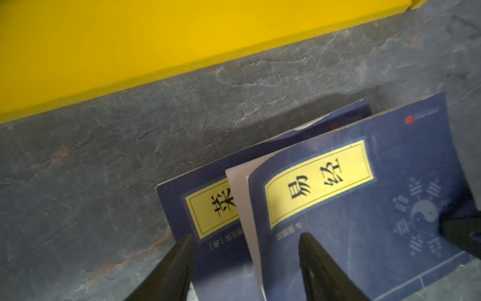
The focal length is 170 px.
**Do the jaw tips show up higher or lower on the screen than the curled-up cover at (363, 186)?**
lower

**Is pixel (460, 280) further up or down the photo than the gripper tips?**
down

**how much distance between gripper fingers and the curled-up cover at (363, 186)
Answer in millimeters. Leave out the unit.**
105

